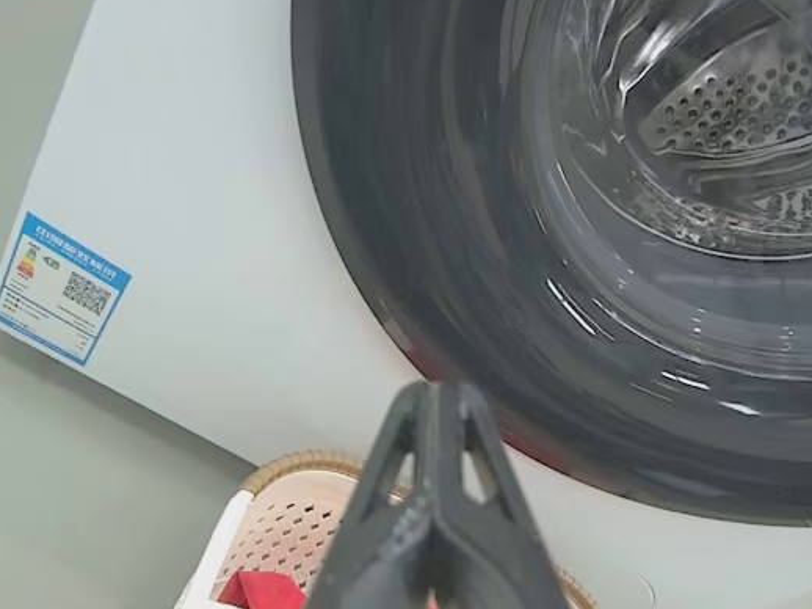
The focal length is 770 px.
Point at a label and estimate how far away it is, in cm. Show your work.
Pixel: (58, 286)
Endpoints: (7, 263), (107, 319)
Size in the image = √((107 − 7)² + (319 − 263)²) = 115 px
Actual size ≈ 6.9 cm
Distance from the camera = focal length × actual size ÷ size in the image = 770 × 6.9 ÷ 115 = 46.2 cm
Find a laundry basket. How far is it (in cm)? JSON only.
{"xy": [275, 529], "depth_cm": 48.9}
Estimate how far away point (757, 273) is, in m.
0.432
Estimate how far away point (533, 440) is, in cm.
44.6
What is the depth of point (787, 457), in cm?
44.5
